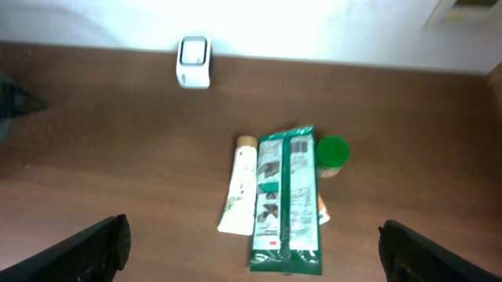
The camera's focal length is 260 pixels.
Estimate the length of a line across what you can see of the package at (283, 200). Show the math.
Physical span ≈ 12.7 cm
Opposite edges: (256, 200), (317, 200)
Span in the image = 317 − 256 = 61 px
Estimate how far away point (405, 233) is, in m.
0.078
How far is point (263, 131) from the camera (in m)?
0.655
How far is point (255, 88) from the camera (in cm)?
72.8
